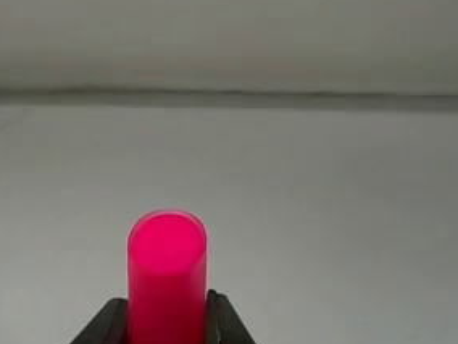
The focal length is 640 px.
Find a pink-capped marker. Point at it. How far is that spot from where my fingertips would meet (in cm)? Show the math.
Where the fingertips would meet: at (171, 311), depth ≈ 14.9 cm
Pink-capped marker: at (166, 249), depth ≈ 12.1 cm
Forward = object depth - fingertip depth = 12.1 - 14.9 = -2.8 cm
Right of the fingertips ≈ 0.0 cm
Down from the fingertips ≈ -1.5 cm
Straight-line distance = √(forward² + right² + down²) = √((-2.8)² + 0.0² + (-1.5)²) = 3.2 cm
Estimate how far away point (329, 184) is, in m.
0.453
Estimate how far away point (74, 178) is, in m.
0.592
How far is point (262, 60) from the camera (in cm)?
52.5
